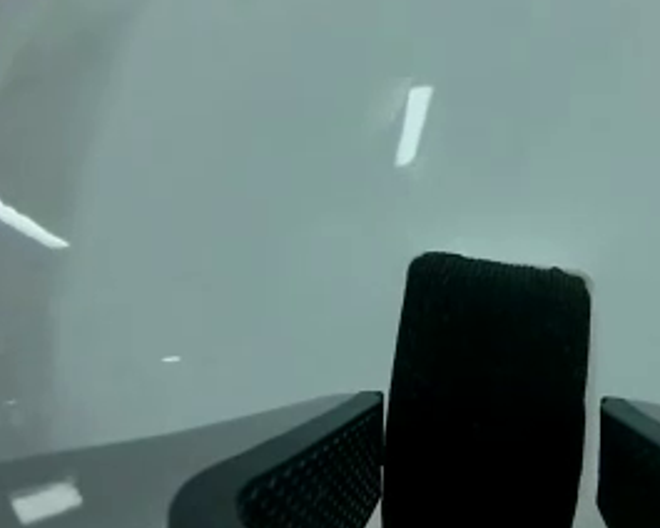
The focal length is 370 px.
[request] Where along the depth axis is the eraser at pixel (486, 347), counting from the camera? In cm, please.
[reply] roughly 9.4cm
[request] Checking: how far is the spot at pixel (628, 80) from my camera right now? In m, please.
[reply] roughly 0.104m
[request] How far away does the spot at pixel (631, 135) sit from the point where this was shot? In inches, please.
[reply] roughly 4.1in
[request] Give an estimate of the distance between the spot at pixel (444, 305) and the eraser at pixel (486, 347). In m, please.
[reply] roughly 0.016m
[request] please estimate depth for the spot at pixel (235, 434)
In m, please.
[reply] roughly 0.091m
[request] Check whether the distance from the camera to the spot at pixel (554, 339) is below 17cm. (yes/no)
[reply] yes
